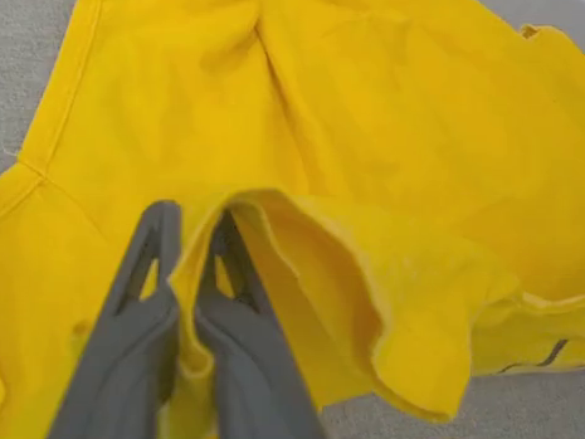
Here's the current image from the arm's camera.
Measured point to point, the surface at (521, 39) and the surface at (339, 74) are 16.8 cm apart.
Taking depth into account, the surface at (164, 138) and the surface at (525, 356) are 17.8 cm apart.
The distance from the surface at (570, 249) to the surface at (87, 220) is 25.2 cm.
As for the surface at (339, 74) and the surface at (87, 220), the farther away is the surface at (339, 74).
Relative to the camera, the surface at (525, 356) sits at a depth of 28.9 cm.
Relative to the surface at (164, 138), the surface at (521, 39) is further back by 17.7 cm.
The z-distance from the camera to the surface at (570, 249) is 34.7 cm.
